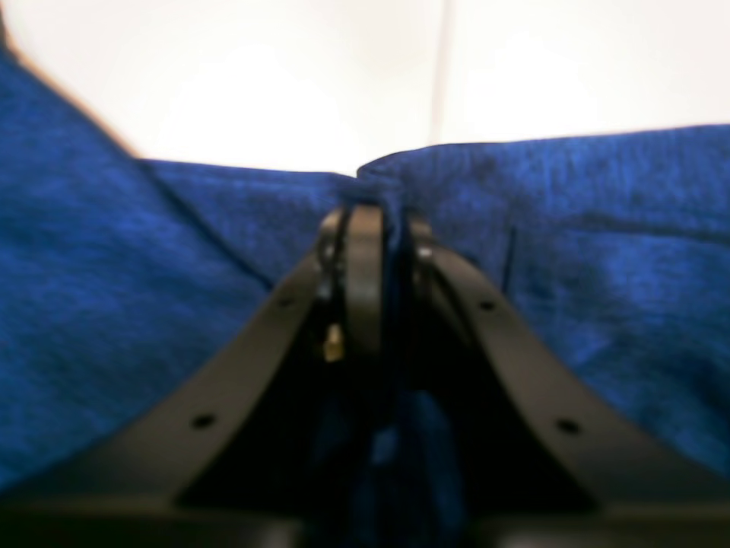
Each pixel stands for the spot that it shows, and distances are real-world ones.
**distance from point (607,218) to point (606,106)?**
3.2cm

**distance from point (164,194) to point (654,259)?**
13.6cm

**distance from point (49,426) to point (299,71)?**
12.7cm

